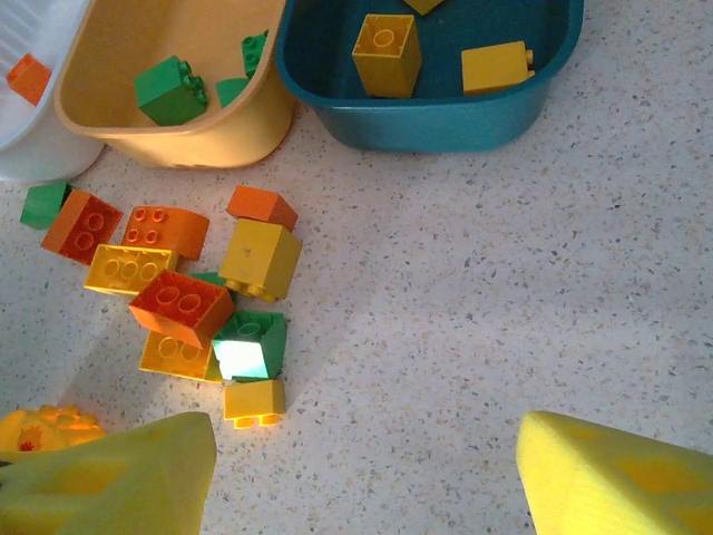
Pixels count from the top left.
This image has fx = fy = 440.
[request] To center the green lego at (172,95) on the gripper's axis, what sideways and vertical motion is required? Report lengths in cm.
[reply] 13.9 left, then 4.8 up
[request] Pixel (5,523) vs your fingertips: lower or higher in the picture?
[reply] lower
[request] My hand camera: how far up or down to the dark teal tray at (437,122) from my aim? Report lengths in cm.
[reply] 4.2 up
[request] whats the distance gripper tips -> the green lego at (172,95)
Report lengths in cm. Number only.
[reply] 30.9
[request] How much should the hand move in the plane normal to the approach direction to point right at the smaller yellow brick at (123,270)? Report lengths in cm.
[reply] 16.0 left, then 5.5 down
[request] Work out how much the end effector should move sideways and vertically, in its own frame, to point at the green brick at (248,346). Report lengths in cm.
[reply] 6.2 left, then 7.1 down
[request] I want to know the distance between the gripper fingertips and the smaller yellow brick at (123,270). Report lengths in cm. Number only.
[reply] 25.6
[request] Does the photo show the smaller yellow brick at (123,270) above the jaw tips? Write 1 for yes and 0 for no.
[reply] 1
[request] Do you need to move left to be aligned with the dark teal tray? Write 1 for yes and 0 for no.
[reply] 0
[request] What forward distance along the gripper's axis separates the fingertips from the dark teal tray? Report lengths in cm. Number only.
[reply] 17.2
